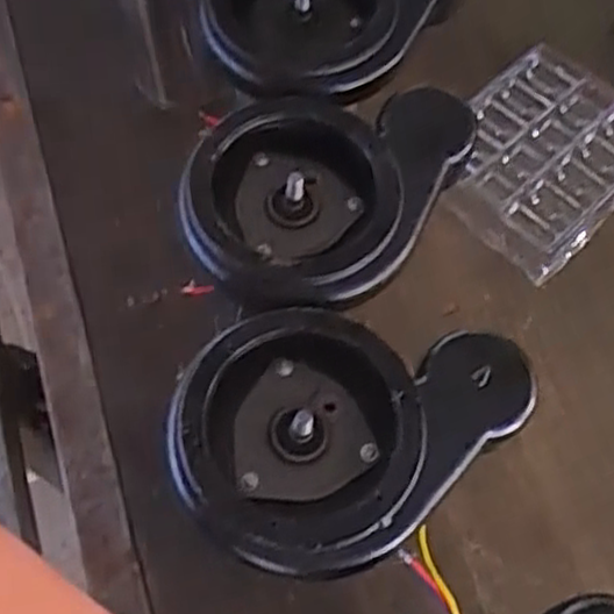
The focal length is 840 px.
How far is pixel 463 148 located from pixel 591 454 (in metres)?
0.239

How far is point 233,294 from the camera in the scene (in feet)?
1.397

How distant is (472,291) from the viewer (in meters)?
0.618

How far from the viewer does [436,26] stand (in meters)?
0.530

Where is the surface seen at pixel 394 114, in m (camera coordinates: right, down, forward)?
(0.049, -0.108, 0.469)

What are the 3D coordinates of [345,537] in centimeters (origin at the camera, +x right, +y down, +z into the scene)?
(1.7, 9.8, 35.9)

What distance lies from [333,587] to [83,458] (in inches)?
7.03

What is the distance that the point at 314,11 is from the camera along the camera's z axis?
1.660 ft

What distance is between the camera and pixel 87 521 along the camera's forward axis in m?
0.534

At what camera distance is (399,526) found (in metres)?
0.366

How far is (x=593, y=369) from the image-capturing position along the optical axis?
0.598m

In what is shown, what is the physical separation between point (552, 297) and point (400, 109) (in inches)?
8.83

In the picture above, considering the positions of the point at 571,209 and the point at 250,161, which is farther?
the point at 571,209

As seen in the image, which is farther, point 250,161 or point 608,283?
point 608,283

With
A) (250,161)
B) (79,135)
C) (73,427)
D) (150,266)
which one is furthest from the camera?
(79,135)

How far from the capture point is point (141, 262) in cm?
60.4

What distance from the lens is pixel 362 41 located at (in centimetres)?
48.0

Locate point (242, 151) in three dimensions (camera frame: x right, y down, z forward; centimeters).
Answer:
(-3.6, -8.6, 46.0)

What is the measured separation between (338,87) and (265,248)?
111 millimetres

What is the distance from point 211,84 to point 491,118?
0.224 meters

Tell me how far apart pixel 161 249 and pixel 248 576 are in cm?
23.3

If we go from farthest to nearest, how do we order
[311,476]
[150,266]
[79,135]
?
[79,135] > [150,266] > [311,476]

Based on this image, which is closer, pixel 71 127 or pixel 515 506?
pixel 515 506
